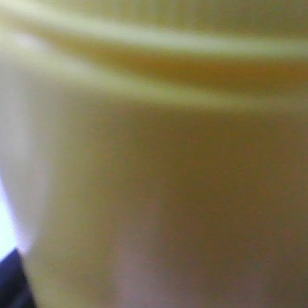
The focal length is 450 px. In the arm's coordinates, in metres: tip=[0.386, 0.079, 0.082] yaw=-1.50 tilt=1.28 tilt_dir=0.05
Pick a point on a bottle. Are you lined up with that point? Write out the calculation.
Bottle: at (188, 144)
Going straight down, the gripper lands at: (178, 265)
Offset right in the picture ≈ -0.001 m
Offset up in the picture ≈ -0.010 m (measured in the arm's xy plane; from this camera angle, the point appears above the landing spot)
Picture right, in the arm's axes = (cos(yaw), sin(yaw)) = (cos(-1.50), sin(-1.50)) = (0.071, -0.997)
Picture up, in the arm's axes = (-sin(yaw), cos(yaw)) = (0.997, 0.071)
Move = offset right × picture right + offset up × picture up = -0.001 × (0.071, -0.997) + (-0.010) × (0.997, 0.071) = (-0.010, 0.000) m
New position = tip + move = (0.386, 0.079) + (-0.010, 0.000) = (0.376, 0.079) m
Distance to move = √((-0.010)² + 0.000²) = 0.010 m
Lined up (within 0.02 m)? 0.010 < 0.02, so yes
